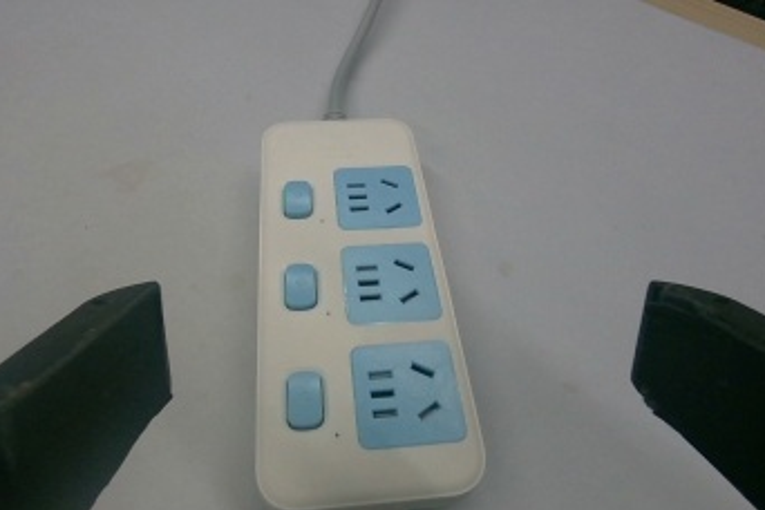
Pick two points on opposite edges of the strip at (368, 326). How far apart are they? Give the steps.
Physical span ≈ 7.0 cm
Opposite edges: (258, 326), (457, 326)
Span in the image = 457 − 258 = 199 px
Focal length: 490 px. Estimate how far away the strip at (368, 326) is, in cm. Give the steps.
Depth = focal length × physical span / span in the image = 490 × 7.0 / 199 = 17.2 cm
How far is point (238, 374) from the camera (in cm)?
18.9
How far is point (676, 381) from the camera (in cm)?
8.2
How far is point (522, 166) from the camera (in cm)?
25.9
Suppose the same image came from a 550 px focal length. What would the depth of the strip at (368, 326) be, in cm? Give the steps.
Depth = focal length × physical span / span in the image = 550 × 7.0 / 199 = 19.3 cm
